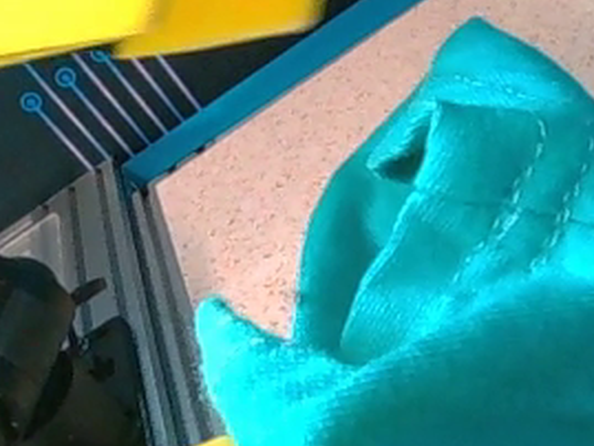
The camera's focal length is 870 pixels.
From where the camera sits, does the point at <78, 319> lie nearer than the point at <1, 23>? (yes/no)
No.
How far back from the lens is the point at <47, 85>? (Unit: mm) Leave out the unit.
708
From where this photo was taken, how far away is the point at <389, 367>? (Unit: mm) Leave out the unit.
77
